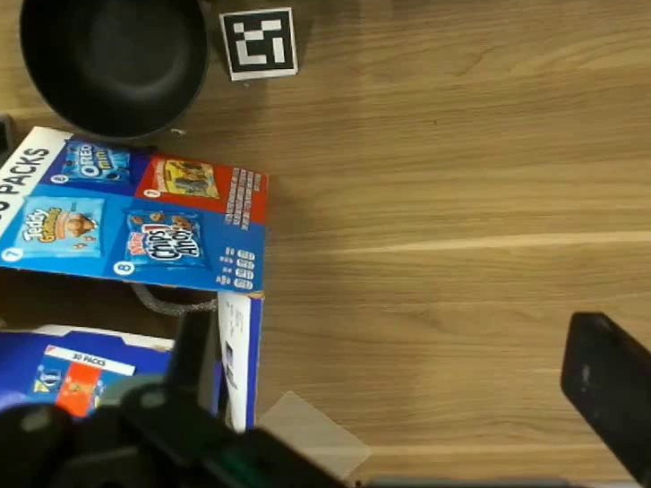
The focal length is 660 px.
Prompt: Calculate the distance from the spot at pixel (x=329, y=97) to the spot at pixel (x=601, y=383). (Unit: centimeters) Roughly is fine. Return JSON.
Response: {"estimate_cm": 52}

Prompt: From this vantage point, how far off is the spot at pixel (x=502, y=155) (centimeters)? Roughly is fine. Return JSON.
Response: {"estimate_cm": 66}

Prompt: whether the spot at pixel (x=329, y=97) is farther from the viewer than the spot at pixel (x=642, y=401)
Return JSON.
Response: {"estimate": true}

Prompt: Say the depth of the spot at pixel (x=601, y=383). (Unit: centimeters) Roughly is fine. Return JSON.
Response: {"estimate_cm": 15}

